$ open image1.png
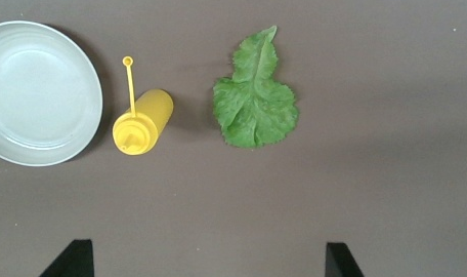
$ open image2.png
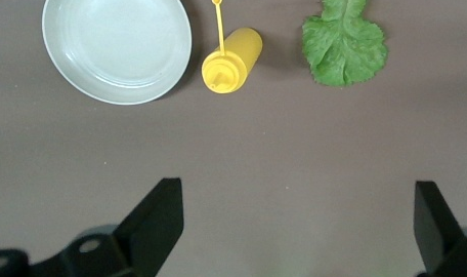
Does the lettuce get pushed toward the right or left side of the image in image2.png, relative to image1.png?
right
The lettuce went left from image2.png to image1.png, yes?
yes
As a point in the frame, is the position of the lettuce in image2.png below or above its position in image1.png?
above
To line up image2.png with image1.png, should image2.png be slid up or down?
down
